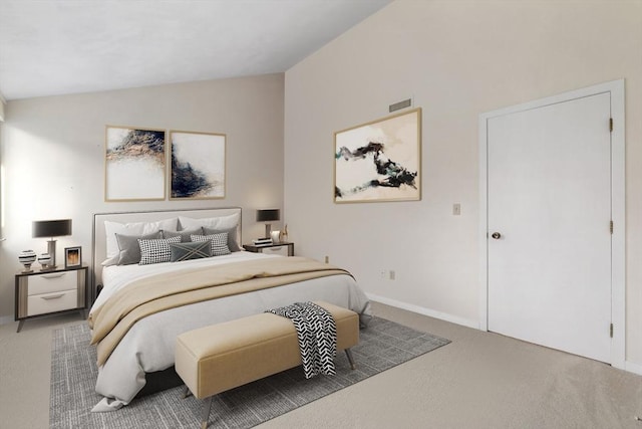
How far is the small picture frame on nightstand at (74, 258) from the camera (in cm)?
412.5
